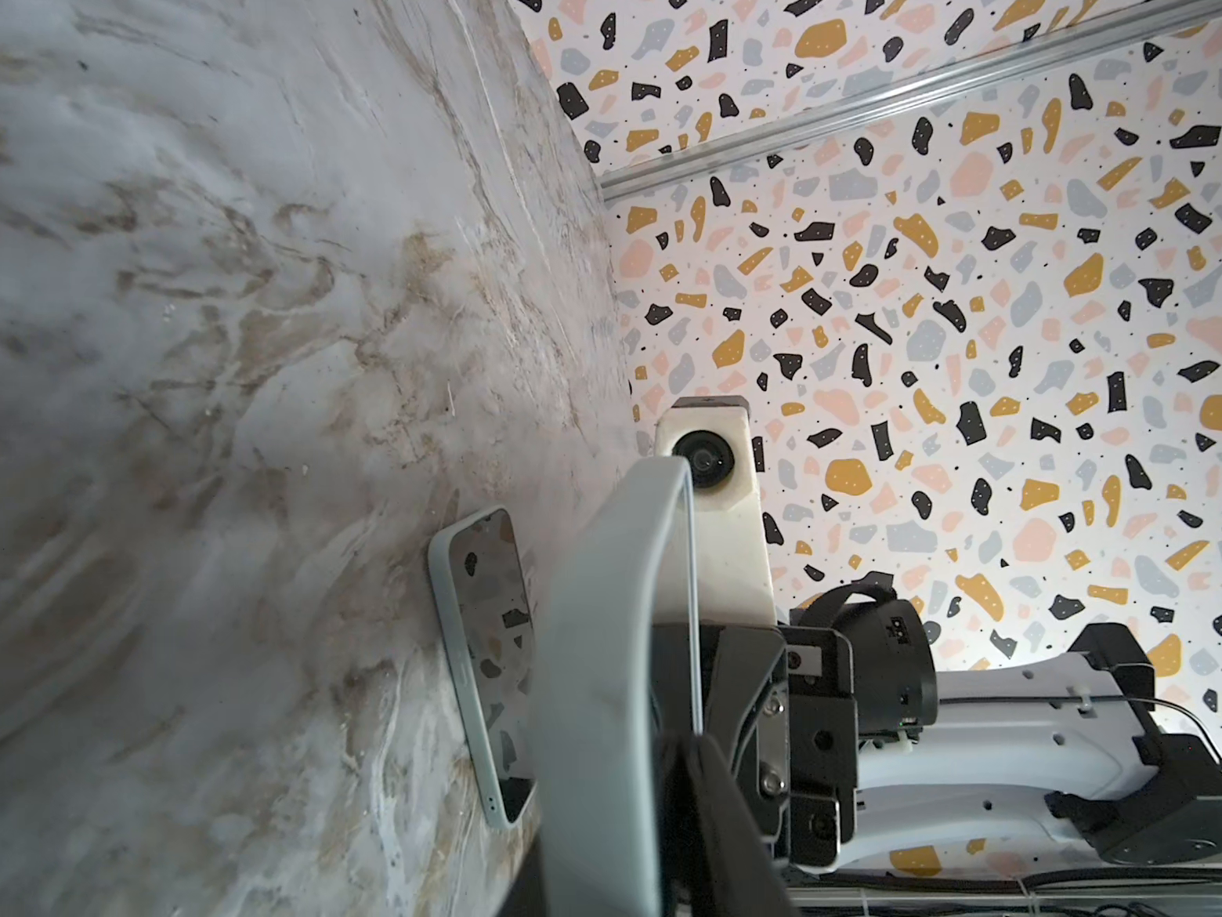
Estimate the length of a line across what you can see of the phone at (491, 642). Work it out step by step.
True span ≈ 14.8 cm
Opposite edges: (465, 519), (525, 804)
Span in pixels = √((525 - 465)² + (804 - 519)²) = 291 px
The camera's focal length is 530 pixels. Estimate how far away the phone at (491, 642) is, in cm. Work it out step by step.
Distance from the camera = focal length · true span / span in pixels = 530 · 14.8 / 291 = 27.0 cm
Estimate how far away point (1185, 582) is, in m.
0.722
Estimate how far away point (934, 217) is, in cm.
78.0
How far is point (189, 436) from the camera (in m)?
0.152
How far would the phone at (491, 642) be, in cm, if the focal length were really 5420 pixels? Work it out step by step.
Distance from the camera = focal length · true span / span in pixels = 5420 · 14.8 / 291 = 275.7 cm
